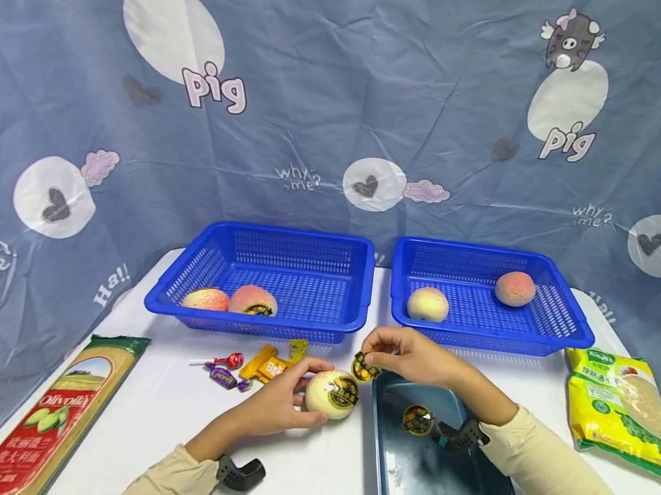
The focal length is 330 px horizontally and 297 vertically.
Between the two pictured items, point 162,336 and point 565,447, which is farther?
point 162,336

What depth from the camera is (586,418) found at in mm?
454

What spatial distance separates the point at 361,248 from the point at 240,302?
26.8 centimetres

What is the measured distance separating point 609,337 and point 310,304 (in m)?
0.63

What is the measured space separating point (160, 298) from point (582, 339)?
0.69m

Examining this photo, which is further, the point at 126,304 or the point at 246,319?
the point at 126,304

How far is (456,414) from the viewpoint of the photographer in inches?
19.46

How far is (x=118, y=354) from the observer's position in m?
0.56

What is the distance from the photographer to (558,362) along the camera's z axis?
22.28 inches

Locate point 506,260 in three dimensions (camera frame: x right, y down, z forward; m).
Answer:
(0.391, 0.033, 0.686)

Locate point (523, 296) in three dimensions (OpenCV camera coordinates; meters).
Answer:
(0.402, 0.113, 0.638)

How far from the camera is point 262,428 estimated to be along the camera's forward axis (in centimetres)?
42.6

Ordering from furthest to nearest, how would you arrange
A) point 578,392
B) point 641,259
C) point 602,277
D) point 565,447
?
1. point 602,277
2. point 641,259
3. point 578,392
4. point 565,447

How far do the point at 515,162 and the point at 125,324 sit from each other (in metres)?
0.78

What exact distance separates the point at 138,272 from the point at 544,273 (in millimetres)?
852

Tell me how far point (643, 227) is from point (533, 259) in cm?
21.2

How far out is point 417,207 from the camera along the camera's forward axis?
66.6cm

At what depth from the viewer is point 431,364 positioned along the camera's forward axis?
391 mm

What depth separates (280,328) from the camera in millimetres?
596

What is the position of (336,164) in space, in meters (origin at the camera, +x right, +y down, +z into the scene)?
(0.013, -0.173, 0.619)

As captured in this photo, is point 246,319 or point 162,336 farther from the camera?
point 162,336

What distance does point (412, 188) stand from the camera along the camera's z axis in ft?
2.10

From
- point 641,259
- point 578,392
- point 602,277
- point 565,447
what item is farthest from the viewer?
point 602,277
